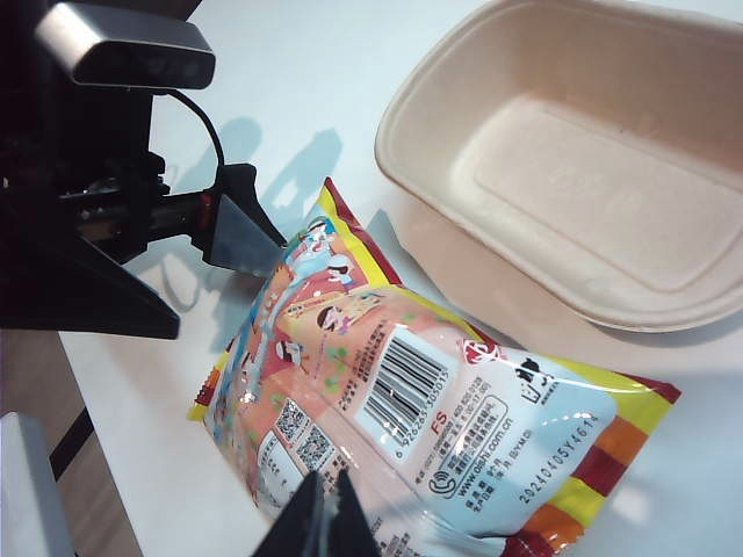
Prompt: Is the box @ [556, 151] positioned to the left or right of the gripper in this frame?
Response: Right.

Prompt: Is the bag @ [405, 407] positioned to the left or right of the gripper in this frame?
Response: Right.

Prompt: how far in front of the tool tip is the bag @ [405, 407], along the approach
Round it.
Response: 2 inches.

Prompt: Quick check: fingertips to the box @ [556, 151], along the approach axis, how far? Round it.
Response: 7 inches.

